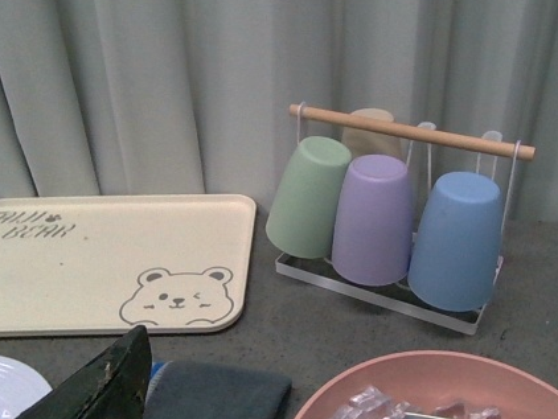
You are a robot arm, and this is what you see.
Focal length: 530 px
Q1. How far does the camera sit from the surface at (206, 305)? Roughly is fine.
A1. It's roughly 55 cm from the lens.

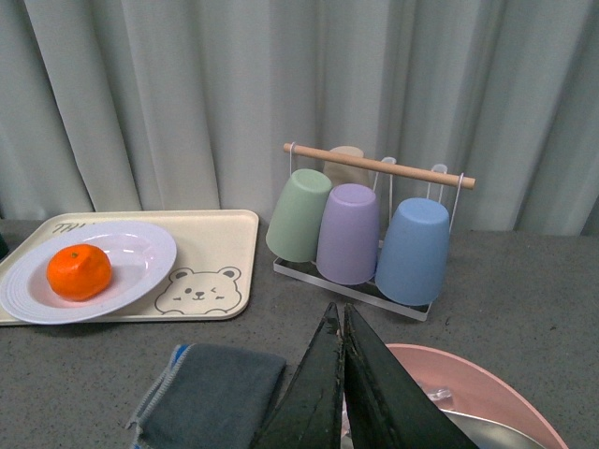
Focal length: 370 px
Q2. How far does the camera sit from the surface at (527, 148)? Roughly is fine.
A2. It's roughly 60 cm from the lens.

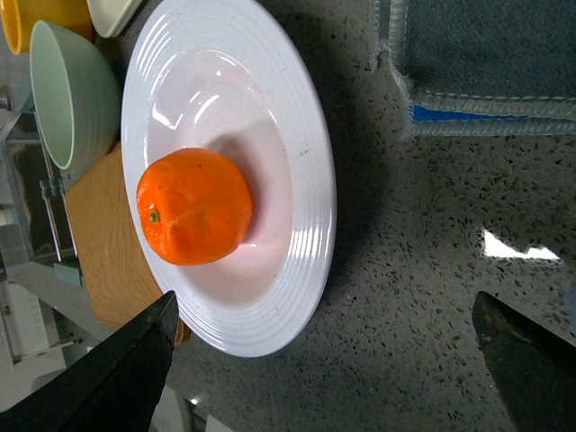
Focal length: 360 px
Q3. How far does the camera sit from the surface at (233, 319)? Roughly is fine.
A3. It's roughly 22 cm from the lens.

